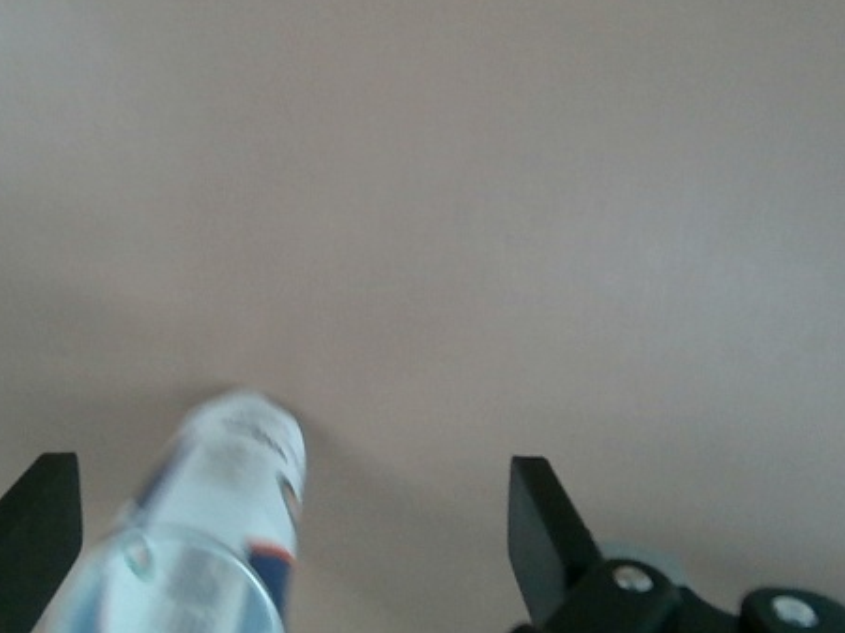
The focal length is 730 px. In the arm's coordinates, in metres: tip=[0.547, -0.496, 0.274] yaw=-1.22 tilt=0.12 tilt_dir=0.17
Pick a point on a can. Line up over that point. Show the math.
Can: at (186, 581)
Where the gripper would land: (315, 339)
Error right in the picture ≈ -0.039 m
Error up in the picture ≈ -0.053 m
Picture right, in the arm's axes = (cos(yaw), sin(yaw)) = (cos(-1.22), sin(-1.22)) = (0.344, -0.939)
Picture up, in the arm's axes = (-sin(yaw), cos(yaw)) = (0.939, 0.344)
Move = error right × picture right + error up × picture up = -0.039 × (0.344, -0.939) + (-0.053) × (0.939, 0.344) = (-0.063, 0.018) m
Target = tip + move = (0.547, -0.496) + (-0.063, 0.018) = (0.484, -0.478) m
Length of the move = √((-0.063)² + 0.018²) = 0.066 m
Lined up before moving (within 0.02 m)? 0.066 ≥ 0.02, so no
